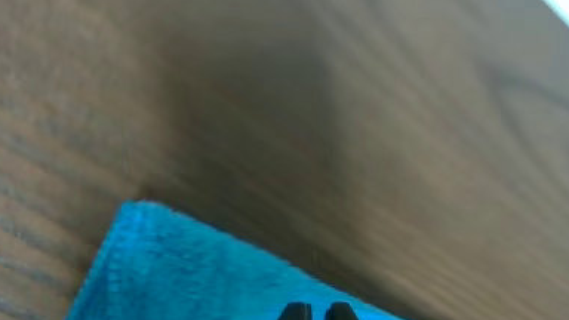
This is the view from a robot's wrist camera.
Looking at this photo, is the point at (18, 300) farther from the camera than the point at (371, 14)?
no

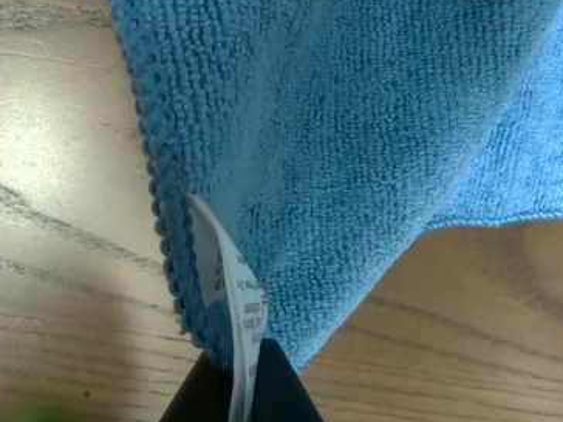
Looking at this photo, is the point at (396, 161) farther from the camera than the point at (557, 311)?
no

